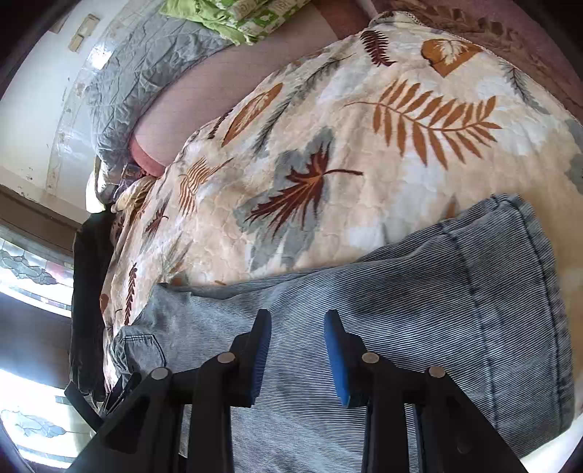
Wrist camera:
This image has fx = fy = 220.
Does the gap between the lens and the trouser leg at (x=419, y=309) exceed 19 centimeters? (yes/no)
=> no
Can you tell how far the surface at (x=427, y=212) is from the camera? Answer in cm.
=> around 14.3 centimeters
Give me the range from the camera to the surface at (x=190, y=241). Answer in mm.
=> around 313 millimeters
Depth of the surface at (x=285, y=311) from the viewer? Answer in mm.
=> around 168 millimeters
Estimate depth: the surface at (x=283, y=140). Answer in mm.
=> around 261 millimeters
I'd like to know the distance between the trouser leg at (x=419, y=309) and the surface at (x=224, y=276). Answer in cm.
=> around 20.2 centimeters
